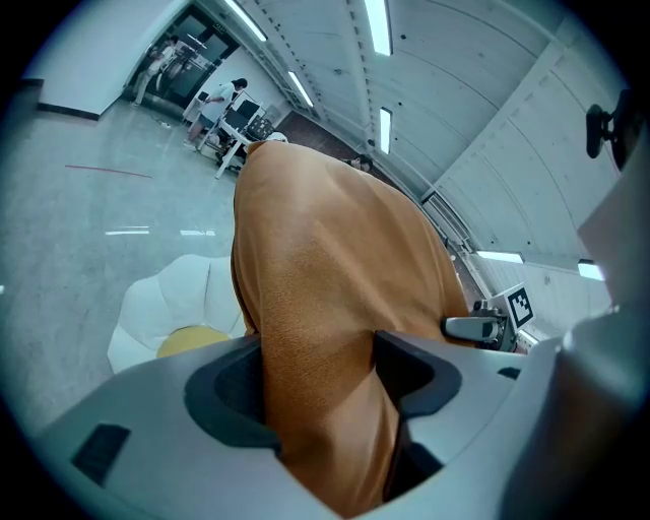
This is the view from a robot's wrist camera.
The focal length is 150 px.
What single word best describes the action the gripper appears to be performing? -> Grasping
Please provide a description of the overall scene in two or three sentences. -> A gripper holds a large piece of brown, soft-looking material in a spacious indoor room with a smooth grey floor and bright strip lights. A white, petal-shaped object with a yellow centre lies below it on the left. In the background, people are visible near a desk and a dark doorway.
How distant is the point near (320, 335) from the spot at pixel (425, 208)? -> 14.3 feet
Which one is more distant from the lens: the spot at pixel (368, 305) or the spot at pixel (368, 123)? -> the spot at pixel (368, 123)
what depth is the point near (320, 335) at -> 0.2 feet
